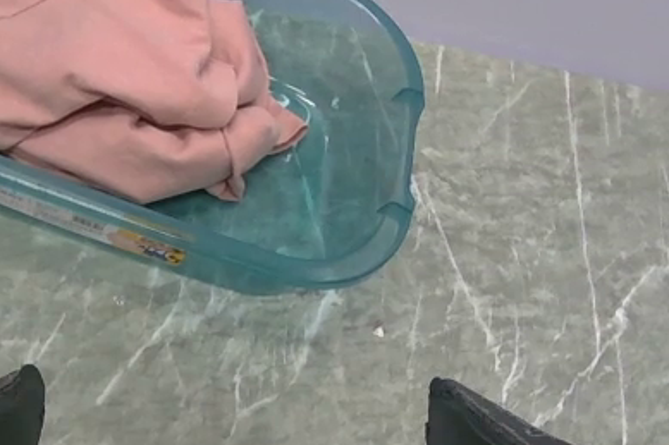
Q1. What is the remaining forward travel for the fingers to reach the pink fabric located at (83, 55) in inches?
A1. 10.5 inches.

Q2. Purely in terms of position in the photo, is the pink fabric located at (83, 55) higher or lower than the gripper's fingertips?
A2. Higher.

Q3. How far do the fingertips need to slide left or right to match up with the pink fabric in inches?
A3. 3.8 inches to the left.

